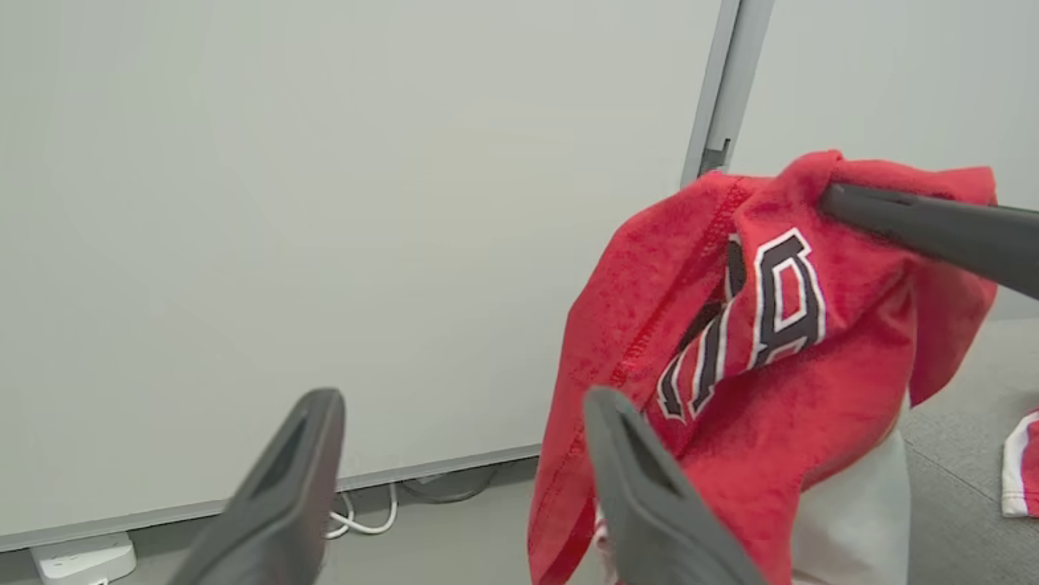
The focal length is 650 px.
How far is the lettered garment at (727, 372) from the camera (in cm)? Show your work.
Real size ≈ 11.8 cm
Opposite edges: (564, 328), (897, 418)
Size in pixels = √((897 − 564)² + (418 − 328)²) = 345 px
Depth = focal length × real size ÷ size in pixels = 650 × 11.8 ÷ 345 = 22.2 cm
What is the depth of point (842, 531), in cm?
23.0
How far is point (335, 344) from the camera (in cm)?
72.4
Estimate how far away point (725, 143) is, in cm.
81.6
